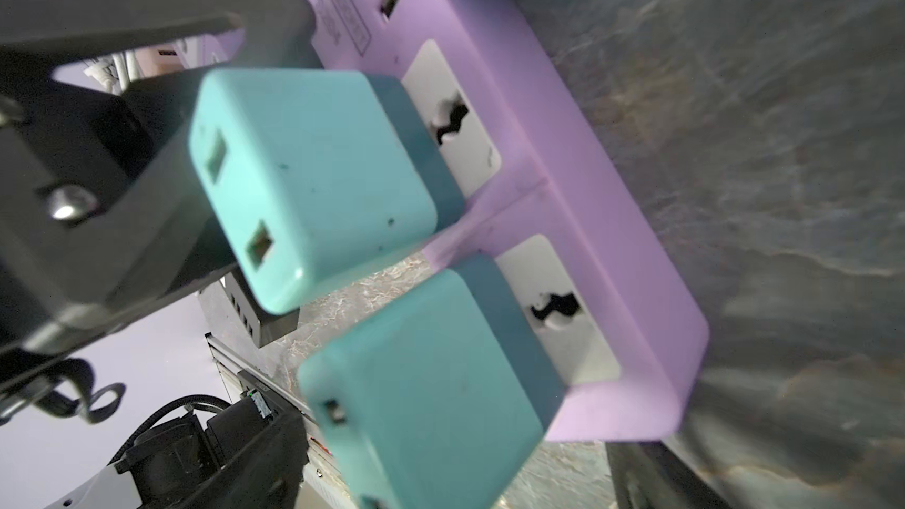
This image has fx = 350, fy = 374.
> Given that the purple power strip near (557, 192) won't move, must the teal USB plug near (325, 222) go left or right to reach it?
(a) left
(b) right
(b)
> Considering only up and down in the image, which one takes the gripper toward the teal USB plug?
(a) up
(b) down
(a)
